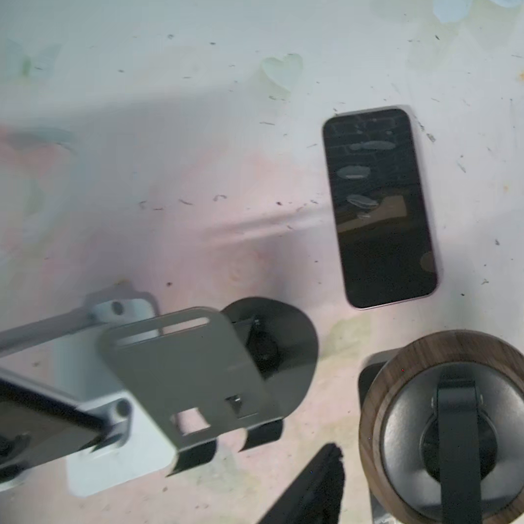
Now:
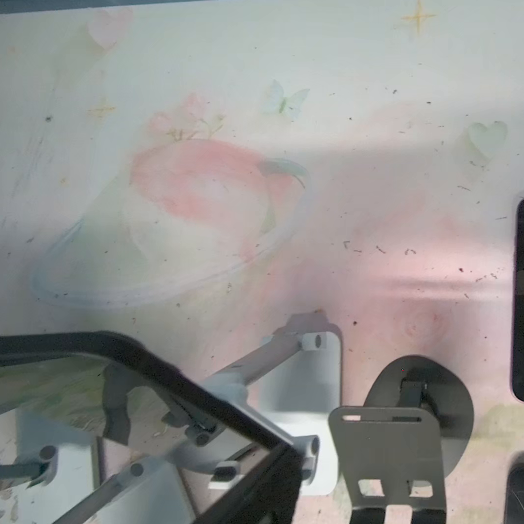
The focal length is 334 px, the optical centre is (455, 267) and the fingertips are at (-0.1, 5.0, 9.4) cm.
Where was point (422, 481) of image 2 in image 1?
[244, 394]
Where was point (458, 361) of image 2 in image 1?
[291, 291]
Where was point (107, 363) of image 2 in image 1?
out of view
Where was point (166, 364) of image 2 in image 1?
out of view
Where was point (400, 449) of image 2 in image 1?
[200, 362]
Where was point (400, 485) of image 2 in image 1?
[222, 406]
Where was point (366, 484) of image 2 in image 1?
[183, 418]
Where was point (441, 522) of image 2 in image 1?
[276, 428]
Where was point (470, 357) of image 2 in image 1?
[304, 284]
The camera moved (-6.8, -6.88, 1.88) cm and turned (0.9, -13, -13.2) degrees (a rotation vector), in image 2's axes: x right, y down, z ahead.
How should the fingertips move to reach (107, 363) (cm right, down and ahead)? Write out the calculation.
Same point in image 1: out of view, so can't triangulate
Depth by eye ~ 10.7 cm
Right of the camera ~ -11.3 cm
Down from the camera ~ 2.9 cm
Offset = (right, down, depth) - fingertips = (-11.3, 2.9, 10.7) - (-0.1, 5.0, 9.4) = (-11.2, -2.1, 1.3) cm
Between the fingers? no
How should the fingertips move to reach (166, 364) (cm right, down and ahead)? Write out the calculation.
Same point in image 1: out of view, so can't triangulate
Depth by eye ~ 12.1 cm
Right of the camera ~ -10.6 cm
Down from the camera ~ 3.3 cm
Offset = (right, down, depth) - fingertips = (-10.6, 3.3, 12.1) - (-0.1, 5.0, 9.4) = (-10.5, -1.7, 2.7) cm
Between the fingers? no
